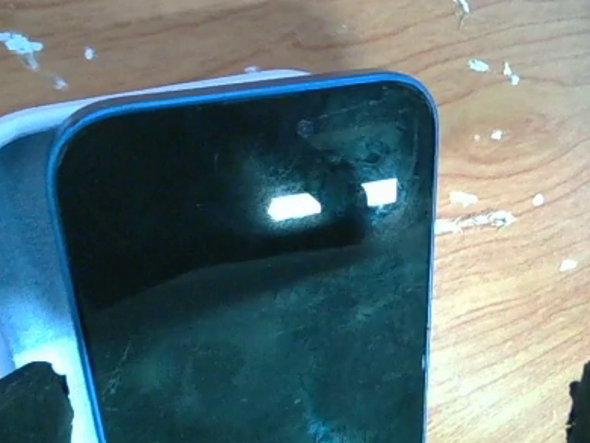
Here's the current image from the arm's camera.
Input: From this vantage point, how far off is the spot at (82, 47)?
Output: About 10.3 cm
Input: Which one's further back, the spot at (111, 325) or the spot at (381, 351)?
Output: The spot at (381, 351)
Input: Estimate how far the spot at (381, 351) lies from the spot at (82, 47) in the physical scene.
Output: About 8.6 cm
Input: In terms of distance from the camera, does the spot at (9, 387) exceed the spot at (357, 218)?
Output: No
